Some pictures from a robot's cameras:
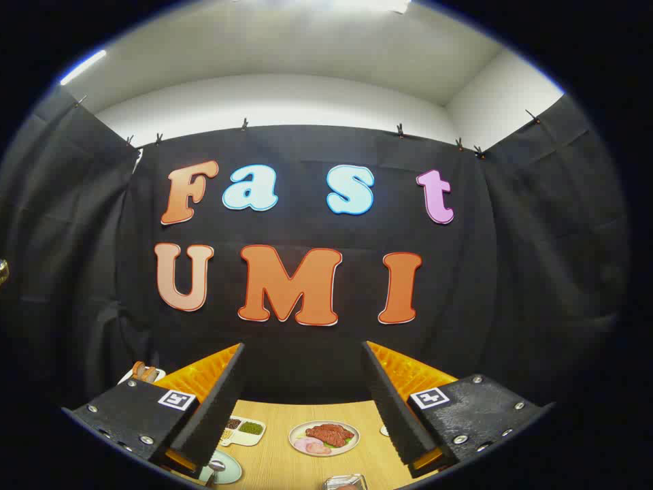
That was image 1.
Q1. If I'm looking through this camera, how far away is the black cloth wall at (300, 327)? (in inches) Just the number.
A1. 28.0

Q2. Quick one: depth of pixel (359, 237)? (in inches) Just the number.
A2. 30.4

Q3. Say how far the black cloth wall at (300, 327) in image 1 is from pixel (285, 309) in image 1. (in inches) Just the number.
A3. 3.5

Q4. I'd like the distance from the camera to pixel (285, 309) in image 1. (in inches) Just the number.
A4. 28.2

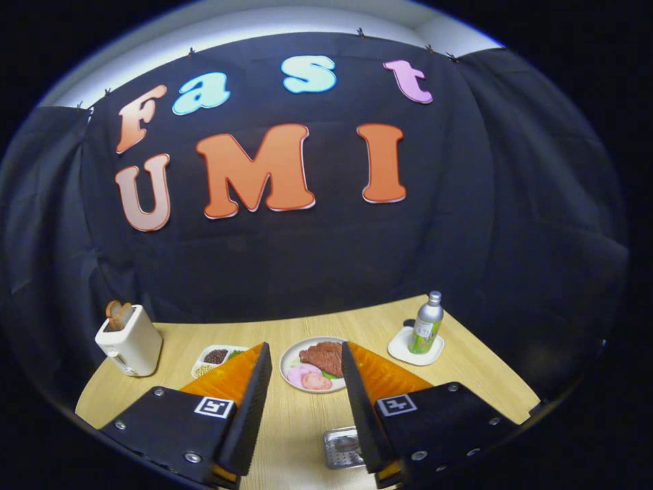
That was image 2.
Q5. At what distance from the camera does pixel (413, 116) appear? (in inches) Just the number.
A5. 22.7

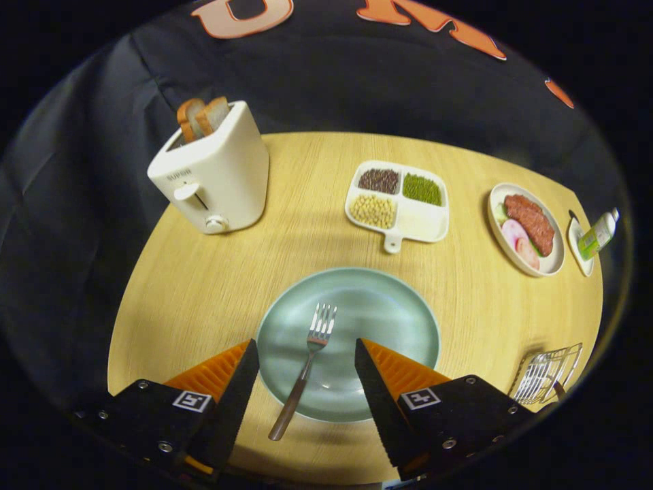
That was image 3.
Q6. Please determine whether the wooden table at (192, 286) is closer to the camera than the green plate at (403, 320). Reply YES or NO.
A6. NO

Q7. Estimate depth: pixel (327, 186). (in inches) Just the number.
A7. 15.3

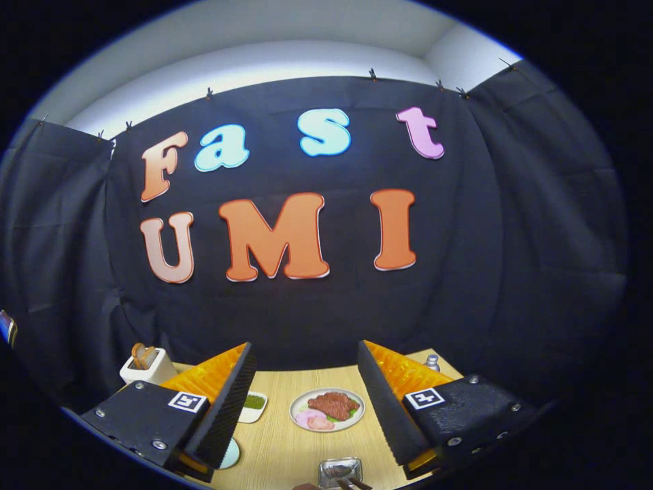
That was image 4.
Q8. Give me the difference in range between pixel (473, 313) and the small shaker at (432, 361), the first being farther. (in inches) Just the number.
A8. 13.2

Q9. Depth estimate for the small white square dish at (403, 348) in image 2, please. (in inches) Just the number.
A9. 19.5

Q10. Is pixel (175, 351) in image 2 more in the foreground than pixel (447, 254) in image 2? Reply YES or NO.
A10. YES

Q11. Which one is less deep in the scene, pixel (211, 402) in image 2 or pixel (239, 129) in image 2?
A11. pixel (211, 402) in image 2

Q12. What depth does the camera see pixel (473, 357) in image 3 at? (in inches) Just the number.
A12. 8.2

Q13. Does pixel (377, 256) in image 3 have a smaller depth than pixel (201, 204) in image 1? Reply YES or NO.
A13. YES

